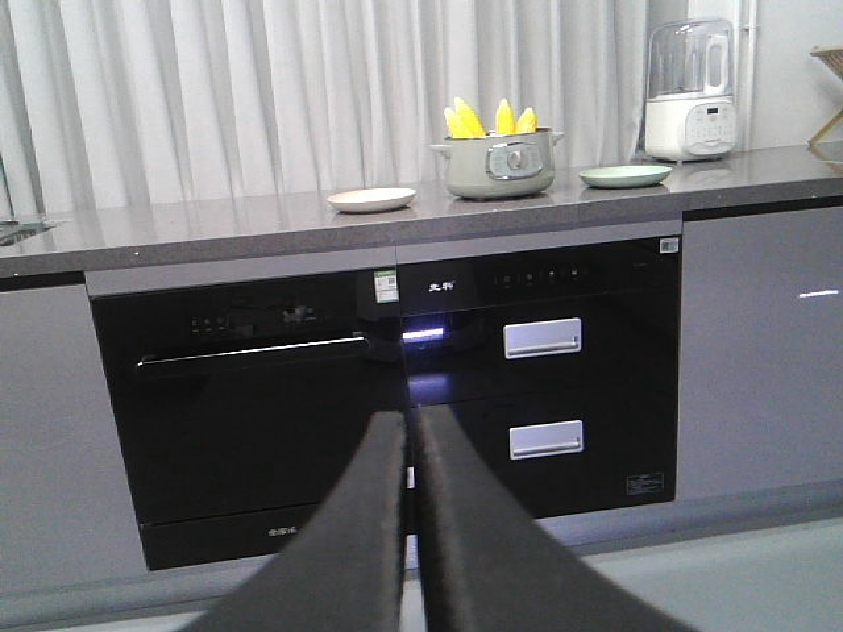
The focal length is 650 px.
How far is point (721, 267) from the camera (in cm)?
135.4
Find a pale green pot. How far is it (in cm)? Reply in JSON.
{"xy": [502, 166], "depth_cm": 133.4}
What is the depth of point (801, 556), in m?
1.438
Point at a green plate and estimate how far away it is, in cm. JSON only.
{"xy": [625, 174], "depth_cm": 147.3}
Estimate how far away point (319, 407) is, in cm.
134.3
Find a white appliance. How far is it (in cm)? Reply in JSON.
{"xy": [689, 94], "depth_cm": 171.3}
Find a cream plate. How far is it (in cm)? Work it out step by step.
Pixel: (370, 199)
Edges: (330, 204), (414, 197)
Span in pixels = √((414 − 330)² + (204 − 197)²) = 84 px
True span ≈ 17.8 cm
Distance from the camera = focal length × true span / span in pixels = 650 × 17.8 / 84 = 137.7 cm
